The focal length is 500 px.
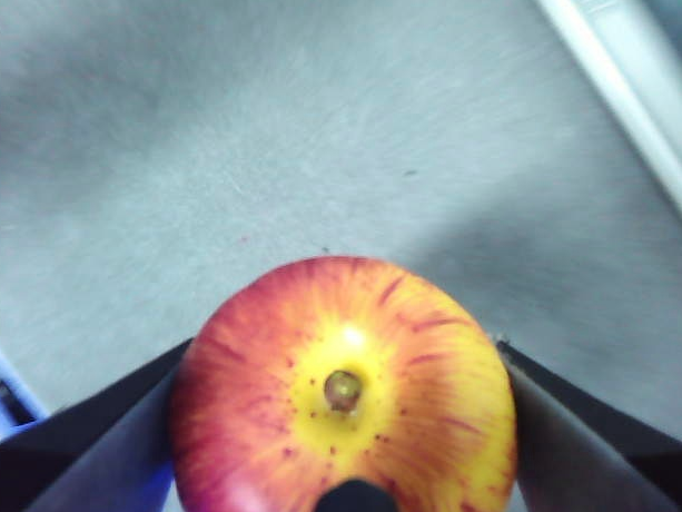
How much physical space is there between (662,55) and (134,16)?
11.70 inches

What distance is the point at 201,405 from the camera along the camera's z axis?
0.308ft

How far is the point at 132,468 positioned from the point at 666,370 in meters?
0.34

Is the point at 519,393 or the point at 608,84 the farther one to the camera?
the point at 608,84

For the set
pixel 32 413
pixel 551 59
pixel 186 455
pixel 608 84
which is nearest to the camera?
pixel 186 455

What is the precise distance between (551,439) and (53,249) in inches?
11.14

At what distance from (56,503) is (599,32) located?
13.03 inches

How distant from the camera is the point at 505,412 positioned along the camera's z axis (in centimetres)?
9.6

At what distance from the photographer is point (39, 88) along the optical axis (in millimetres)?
292

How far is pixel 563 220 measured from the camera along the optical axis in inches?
12.61

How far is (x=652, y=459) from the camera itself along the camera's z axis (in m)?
0.07

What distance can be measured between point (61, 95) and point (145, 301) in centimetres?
12.8

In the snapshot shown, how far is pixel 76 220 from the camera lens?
291 mm

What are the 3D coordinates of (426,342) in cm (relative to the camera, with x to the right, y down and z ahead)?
(1.6, 1.6, 9.4)

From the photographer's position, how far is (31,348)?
28.6 centimetres

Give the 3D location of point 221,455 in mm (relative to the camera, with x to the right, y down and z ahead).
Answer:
(-20, 34, 87)

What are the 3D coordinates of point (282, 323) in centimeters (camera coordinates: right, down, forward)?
(-1.1, 1.3, 9.5)

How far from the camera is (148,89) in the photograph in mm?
299

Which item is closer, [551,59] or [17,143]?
[17,143]

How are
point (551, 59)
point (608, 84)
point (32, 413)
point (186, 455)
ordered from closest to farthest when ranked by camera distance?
point (186, 455) → point (32, 413) → point (608, 84) → point (551, 59)

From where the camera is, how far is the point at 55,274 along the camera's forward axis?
0.948 feet

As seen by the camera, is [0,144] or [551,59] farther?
[551,59]

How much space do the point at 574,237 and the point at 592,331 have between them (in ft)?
0.20
